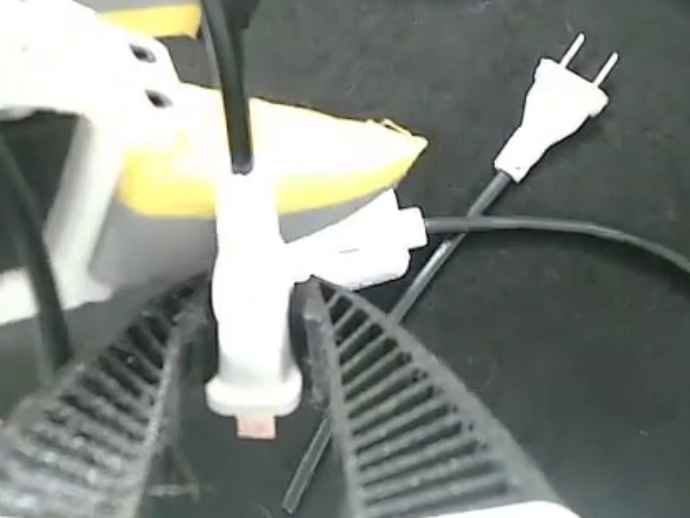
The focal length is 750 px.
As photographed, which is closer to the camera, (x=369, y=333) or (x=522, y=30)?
(x=369, y=333)

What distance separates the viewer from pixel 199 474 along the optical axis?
24.7cm

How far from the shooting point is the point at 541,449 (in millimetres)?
242

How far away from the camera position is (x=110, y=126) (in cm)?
10.0

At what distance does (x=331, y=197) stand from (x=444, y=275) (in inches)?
4.87

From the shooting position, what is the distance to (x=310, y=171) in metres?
0.13

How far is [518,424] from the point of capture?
244 millimetres

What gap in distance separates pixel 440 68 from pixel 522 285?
82 millimetres

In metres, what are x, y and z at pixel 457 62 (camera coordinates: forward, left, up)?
(0.268, -0.040, 0.071)

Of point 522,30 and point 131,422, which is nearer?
point 131,422

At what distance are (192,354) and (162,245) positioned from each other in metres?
0.02

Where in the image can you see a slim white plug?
[247,290]

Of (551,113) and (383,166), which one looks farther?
(551,113)

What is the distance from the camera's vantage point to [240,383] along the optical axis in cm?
12.2

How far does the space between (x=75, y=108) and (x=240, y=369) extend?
0.160 feet

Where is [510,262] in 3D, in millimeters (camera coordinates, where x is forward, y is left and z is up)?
(253, -54, -1)

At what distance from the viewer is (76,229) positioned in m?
0.11

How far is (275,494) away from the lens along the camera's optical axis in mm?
245
